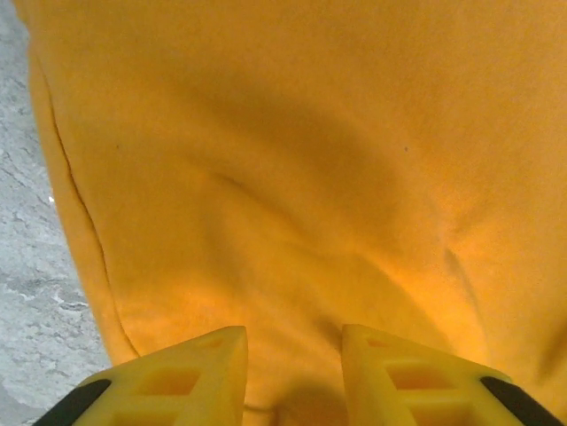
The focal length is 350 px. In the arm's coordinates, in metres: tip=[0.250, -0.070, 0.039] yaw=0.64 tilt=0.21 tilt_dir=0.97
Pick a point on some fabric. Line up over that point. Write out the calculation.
Fabric: at (292, 170)
Going straight down, the gripper lands at: (279, 299)
Offset right in the image ≈ 0.004 m
Offset up in the image ≈ 0.043 m
Image right, in the arm's axes = (cos(yaw), sin(yaw)) = (cos(0.64), sin(0.64)) = (0.802, 0.597)
Image up, in the arm's axes = (-sin(yaw), cos(yaw)) = (-0.597, 0.802)
Move = offset right × image right + offset up × image up = 0.004 × (0.802, 0.597) + 0.043 × (-0.597, 0.802) = (-0.022, 0.037) m
Goal = tip + move = (0.250, -0.070) + (-0.022, 0.037) = (0.228, -0.033) m
Distance to move = √((-0.022)² + 0.037²) = 0.043 m
Lined up before moving (within 0.02 m)? 0.043 ≥ 0.02, so no
